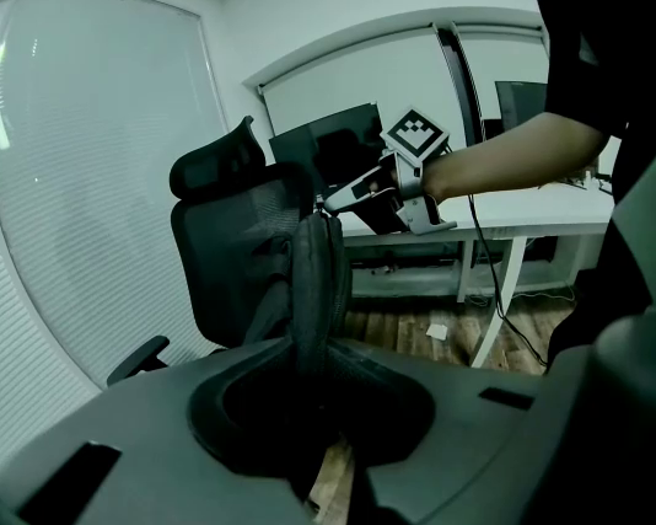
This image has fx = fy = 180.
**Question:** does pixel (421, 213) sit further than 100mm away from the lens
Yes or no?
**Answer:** Yes.

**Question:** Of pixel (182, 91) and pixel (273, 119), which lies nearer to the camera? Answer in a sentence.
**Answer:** Pixel (182, 91) is closer to the camera.

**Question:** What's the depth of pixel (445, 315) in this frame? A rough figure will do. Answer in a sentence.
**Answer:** It's roughly 1180mm from the lens.

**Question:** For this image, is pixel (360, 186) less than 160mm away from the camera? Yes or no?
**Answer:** No.

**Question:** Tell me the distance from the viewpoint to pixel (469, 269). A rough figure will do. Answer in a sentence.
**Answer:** That's 1134mm.

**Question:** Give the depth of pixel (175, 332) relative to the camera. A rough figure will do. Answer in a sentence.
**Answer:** Its depth is about 680mm.

